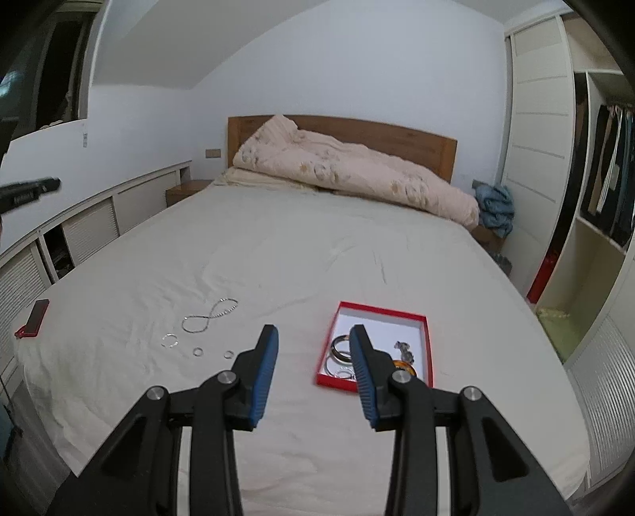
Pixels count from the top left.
Q: Now find how far the red box at (416, 318) is from the folded quilt at (349, 170). In centimeters, please. Digits only.
A: 111.3
Q: What's the distance from my viewpoint to the red box at (416, 318) (centimeters)? Digits only.
A: 51.7
Q: From the camera, how far is the folded quilt at (349, 170) (centimeters)? Digits only.
A: 138.3
